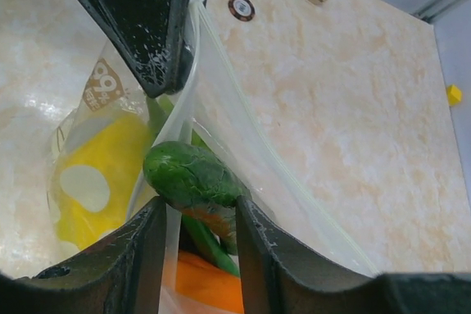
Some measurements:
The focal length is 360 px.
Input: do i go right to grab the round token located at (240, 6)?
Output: yes
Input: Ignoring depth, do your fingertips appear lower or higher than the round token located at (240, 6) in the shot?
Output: The fingertips are lower in the shot.
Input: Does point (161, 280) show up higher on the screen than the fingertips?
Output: No.
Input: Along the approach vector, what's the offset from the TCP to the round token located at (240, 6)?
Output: It's 15.0 in.
